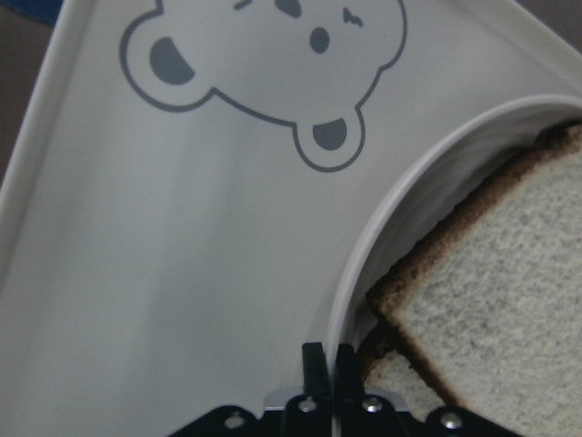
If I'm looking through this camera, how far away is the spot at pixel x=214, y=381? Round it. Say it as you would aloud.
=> seventeen centimetres
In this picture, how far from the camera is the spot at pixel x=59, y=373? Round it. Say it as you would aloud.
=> fifteen centimetres
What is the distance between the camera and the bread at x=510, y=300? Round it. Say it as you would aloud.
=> fifteen centimetres
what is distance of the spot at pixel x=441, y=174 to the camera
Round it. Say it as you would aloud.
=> sixteen centimetres
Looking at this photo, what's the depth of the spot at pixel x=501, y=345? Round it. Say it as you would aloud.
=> fifteen centimetres
